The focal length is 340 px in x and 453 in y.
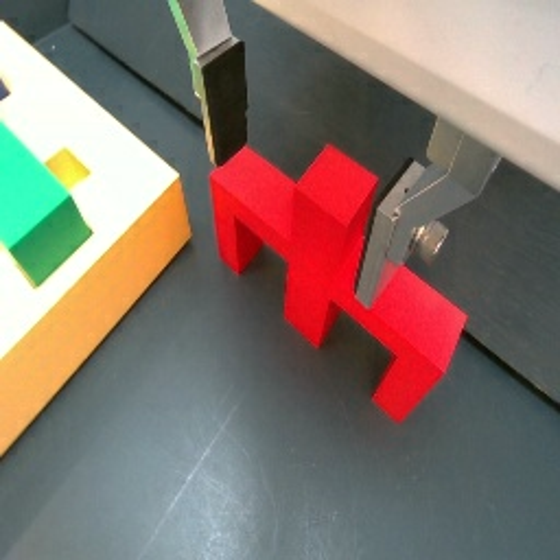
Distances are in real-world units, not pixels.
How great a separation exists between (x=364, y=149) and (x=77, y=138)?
0.681ft

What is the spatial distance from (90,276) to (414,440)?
212mm

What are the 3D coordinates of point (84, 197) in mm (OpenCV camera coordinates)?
(-122, -40, 219)

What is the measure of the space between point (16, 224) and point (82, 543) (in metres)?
0.13

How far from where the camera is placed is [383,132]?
0.25m

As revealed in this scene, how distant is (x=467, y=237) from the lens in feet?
0.76

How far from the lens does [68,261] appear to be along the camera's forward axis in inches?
7.80

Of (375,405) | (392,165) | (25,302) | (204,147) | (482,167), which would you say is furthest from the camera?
(204,147)

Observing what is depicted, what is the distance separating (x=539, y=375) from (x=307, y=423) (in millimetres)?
153

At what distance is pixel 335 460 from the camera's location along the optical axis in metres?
0.21

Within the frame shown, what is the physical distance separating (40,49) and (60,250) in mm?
292

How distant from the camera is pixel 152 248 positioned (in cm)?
23.6

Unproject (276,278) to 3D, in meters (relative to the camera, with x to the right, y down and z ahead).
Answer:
(0.002, 0.000, 0.260)

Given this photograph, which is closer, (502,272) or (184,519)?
(184,519)

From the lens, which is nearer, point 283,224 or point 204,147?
point 283,224

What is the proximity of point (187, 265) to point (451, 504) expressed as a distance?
8.36 inches

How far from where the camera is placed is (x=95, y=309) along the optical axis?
0.21 metres

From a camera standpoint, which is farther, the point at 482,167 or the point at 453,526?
the point at 453,526

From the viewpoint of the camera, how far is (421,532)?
192 mm

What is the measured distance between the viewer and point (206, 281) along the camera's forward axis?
0.845 feet

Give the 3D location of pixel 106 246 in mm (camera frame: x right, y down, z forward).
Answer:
(-100, -15, 203)

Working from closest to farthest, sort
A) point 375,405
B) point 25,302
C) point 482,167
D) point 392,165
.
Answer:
point 482,167 < point 25,302 < point 375,405 < point 392,165

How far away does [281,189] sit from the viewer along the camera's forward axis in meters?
0.21
